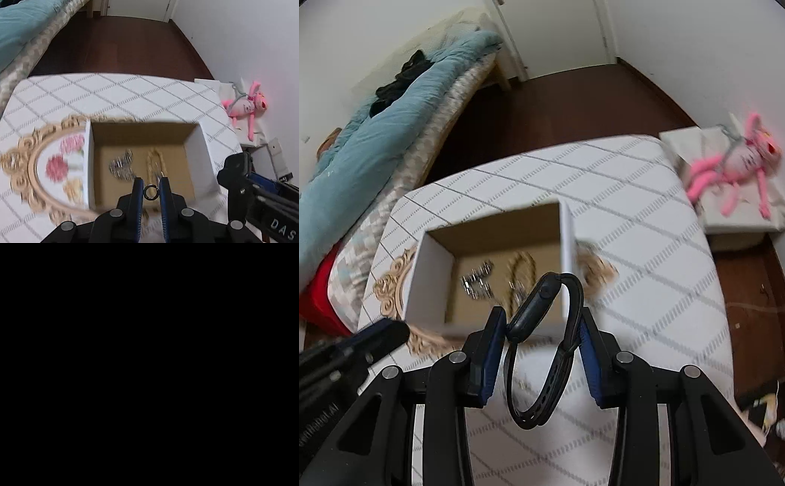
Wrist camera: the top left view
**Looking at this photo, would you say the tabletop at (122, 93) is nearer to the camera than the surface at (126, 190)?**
nope

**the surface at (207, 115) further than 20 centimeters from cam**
yep

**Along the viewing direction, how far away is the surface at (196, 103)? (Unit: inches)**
It's 15.2 inches away.

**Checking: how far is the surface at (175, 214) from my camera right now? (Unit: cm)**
7.0 centimeters.

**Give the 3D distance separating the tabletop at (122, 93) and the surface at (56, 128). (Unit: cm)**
roughly 15.9 centimeters

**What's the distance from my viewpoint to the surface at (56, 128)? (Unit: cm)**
26.4 centimeters.

